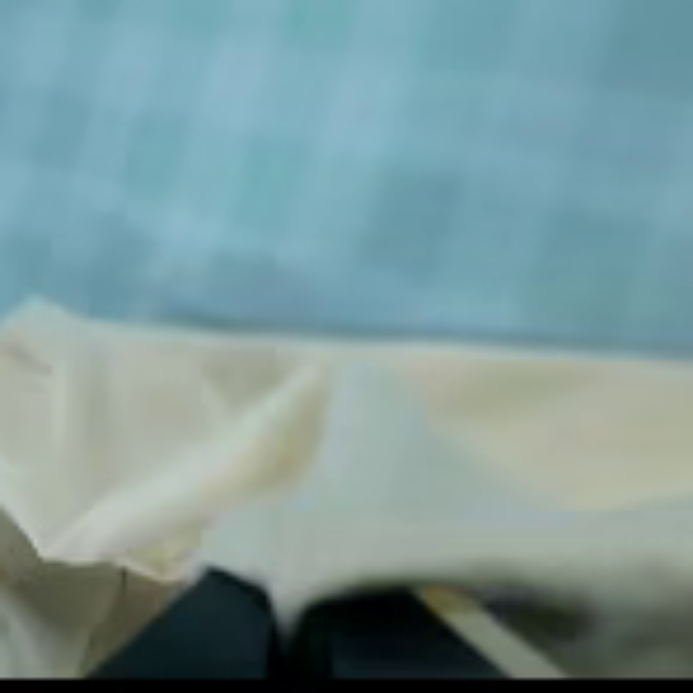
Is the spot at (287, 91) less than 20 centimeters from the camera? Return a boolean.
false

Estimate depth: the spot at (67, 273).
It's about 54.2 centimeters away.

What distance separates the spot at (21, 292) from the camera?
56.1 centimeters.

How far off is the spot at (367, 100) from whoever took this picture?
Its depth is about 44.2 centimeters.

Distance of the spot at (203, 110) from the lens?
Depth: 50.0 centimeters.

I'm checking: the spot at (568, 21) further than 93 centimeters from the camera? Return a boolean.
false

